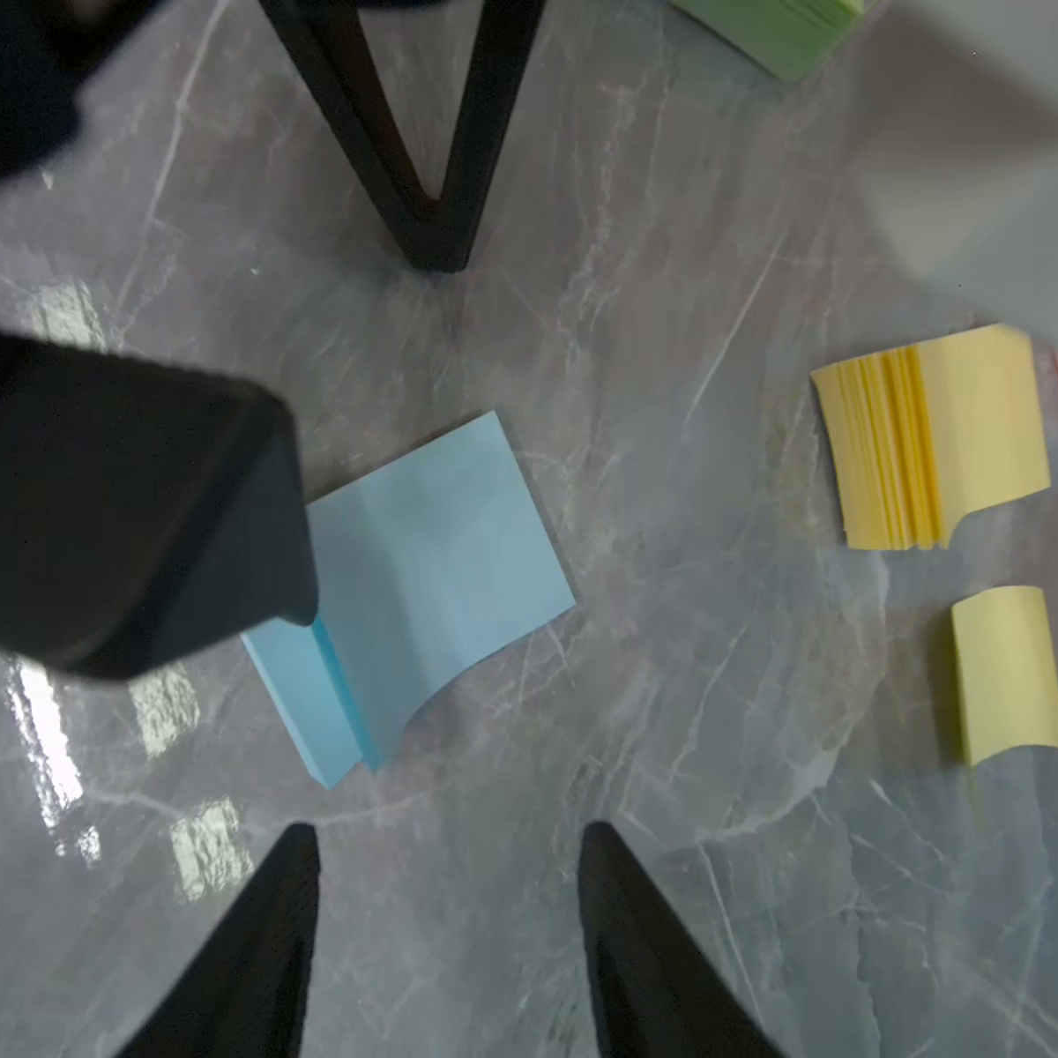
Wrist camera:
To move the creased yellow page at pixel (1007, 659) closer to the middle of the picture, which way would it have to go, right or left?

Left.

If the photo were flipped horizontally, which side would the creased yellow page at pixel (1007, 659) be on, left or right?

Left.

